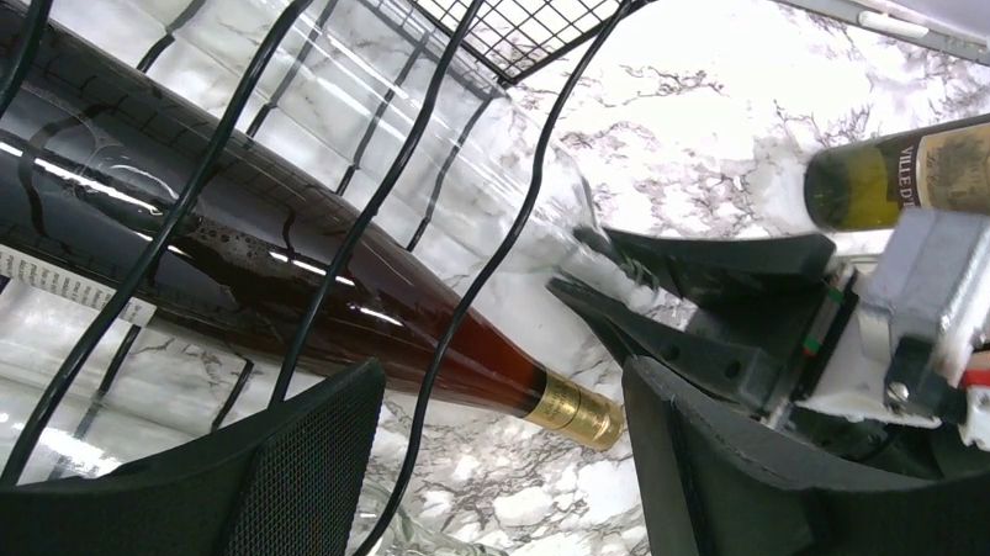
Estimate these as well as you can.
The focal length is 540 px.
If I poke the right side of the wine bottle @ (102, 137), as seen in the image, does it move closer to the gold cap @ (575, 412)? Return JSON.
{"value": "no"}
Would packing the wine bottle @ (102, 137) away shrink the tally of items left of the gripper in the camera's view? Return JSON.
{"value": "yes"}
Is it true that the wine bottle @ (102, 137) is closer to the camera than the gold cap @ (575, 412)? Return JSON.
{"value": "yes"}
